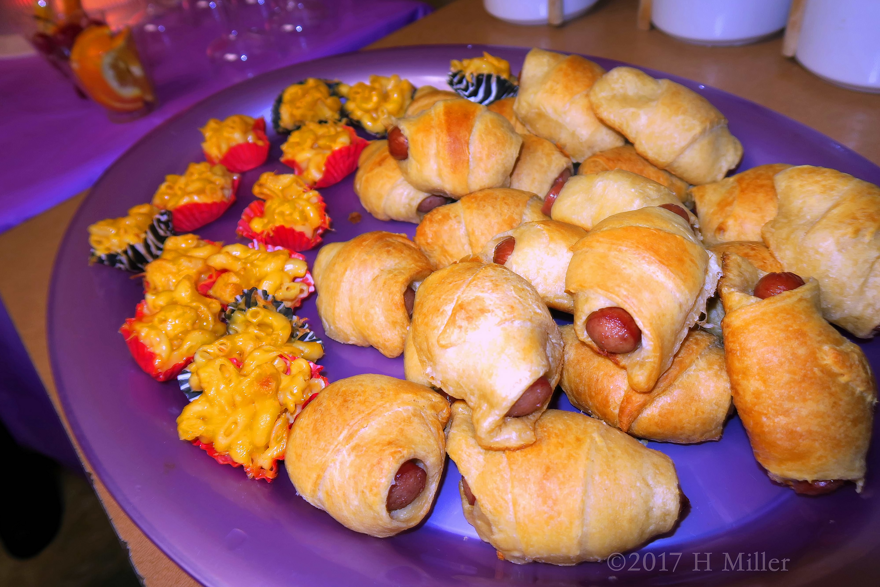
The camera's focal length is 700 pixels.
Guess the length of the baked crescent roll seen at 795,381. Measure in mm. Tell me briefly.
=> close to 78 millimeters
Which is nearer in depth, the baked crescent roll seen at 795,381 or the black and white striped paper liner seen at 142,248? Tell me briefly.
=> Going with the baked crescent roll.
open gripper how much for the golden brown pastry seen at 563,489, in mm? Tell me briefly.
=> About 47 millimeters.
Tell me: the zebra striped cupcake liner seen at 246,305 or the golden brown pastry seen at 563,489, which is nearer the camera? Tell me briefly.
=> The golden brown pastry, by the look of it.
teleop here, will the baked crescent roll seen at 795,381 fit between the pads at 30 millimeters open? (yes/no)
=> no
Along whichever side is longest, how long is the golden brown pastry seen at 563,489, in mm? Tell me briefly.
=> 68 millimeters.
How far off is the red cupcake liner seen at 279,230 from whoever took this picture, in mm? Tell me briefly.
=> Maybe 326 millimeters.
